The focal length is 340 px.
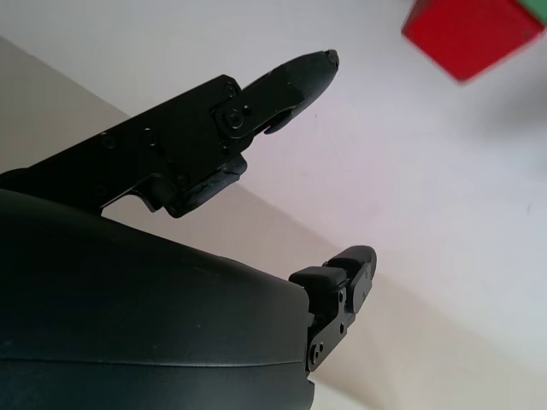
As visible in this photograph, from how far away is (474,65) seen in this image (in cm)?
18.3

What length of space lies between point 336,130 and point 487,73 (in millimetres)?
157

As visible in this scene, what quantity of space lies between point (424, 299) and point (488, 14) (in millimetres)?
624

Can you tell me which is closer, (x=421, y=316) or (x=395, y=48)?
(x=395, y=48)

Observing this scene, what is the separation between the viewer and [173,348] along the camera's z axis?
0.196ft

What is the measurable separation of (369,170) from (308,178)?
0.111 meters

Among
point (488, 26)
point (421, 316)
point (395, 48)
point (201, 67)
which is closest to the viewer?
point (488, 26)

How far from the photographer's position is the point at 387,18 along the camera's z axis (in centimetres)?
23.0

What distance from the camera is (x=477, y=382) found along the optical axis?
88.4cm

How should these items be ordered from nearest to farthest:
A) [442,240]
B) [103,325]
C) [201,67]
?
[103,325] → [201,67] → [442,240]

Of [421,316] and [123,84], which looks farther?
[421,316]

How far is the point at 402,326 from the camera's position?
84.2 centimetres

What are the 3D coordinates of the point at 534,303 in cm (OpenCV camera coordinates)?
(35.9, 13.8, 47.0)

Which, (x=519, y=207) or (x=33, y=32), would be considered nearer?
(x=519, y=207)

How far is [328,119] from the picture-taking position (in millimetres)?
352

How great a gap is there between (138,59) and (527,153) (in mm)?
445

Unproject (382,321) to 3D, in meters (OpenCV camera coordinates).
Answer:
(0.252, 0.287, 0.831)

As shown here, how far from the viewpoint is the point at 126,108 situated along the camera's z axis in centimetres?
58.7

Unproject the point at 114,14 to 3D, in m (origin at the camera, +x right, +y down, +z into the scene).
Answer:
(-0.189, -0.218, 0.378)

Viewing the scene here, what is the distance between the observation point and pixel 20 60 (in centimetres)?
54.9

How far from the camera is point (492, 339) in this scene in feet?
2.248

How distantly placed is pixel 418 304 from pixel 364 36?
629mm

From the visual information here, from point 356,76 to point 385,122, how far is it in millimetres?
55
